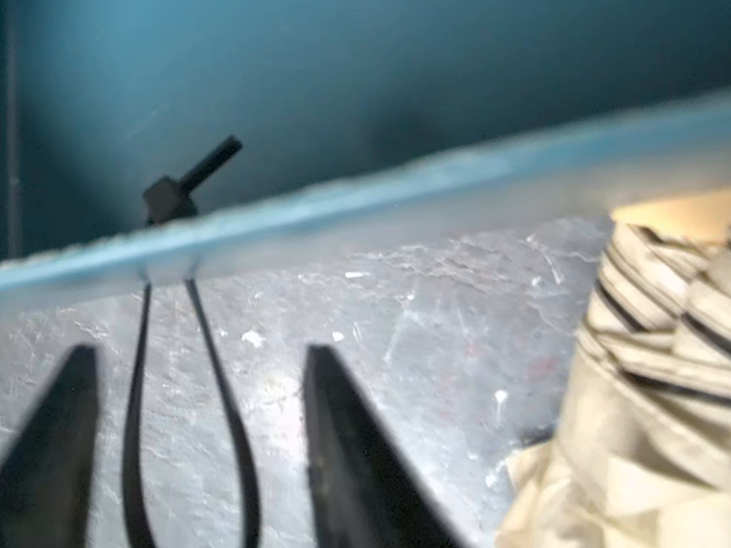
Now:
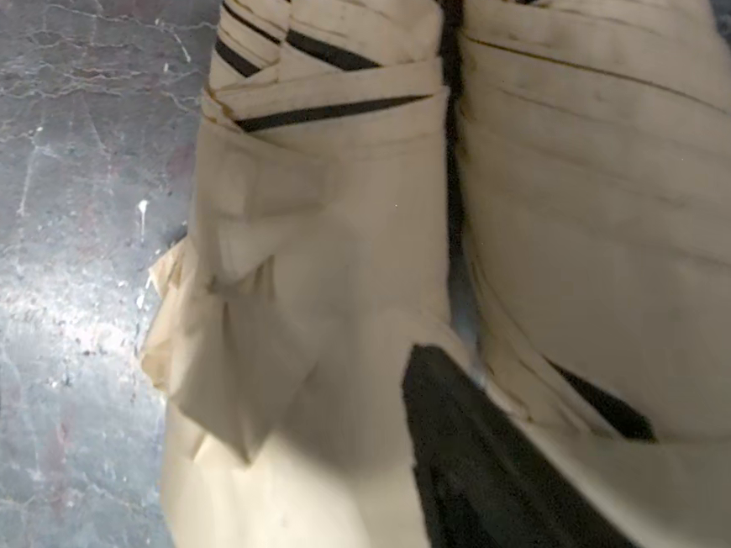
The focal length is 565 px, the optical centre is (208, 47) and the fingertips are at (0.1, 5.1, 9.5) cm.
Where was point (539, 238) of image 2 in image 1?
out of view
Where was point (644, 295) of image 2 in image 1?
out of view
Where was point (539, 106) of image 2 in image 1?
out of view
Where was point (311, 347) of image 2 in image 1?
out of view
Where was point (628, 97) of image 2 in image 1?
out of view
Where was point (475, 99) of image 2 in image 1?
out of view
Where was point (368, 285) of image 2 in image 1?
out of view
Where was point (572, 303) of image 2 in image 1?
out of view
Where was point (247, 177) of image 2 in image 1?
[634, 426]
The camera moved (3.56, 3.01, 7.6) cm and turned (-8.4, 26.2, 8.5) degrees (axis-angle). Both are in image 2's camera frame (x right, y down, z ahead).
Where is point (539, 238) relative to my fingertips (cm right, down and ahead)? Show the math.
In image 1: out of view, so can't triangulate
Depth by eye ≈ 11.8 cm
Right of the camera ≈ 6.9 cm
Down from the camera ≈ 3.7 cm
From the fingertips = (right, down, depth) - fingertips = (6.9, 3.7, 11.8) - (0.1, 5.1, 9.5) = (6.8, -1.4, 2.3) cm
Is that point where the fingertips would close? no
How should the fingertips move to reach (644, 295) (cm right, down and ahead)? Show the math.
In image 1: out of view, so can't triangulate
Depth by eye ≈ 10.9 cm
Right of the camera ≈ 8.5 cm
Down from the camera ≈ 4.5 cm
From the fingertips = (right, down, depth) - fingertips = (8.5, 4.5, 10.9) - (0.1, 5.1, 9.5) = (8.4, -0.6, 1.4) cm
Is that point where the fingertips would close? no
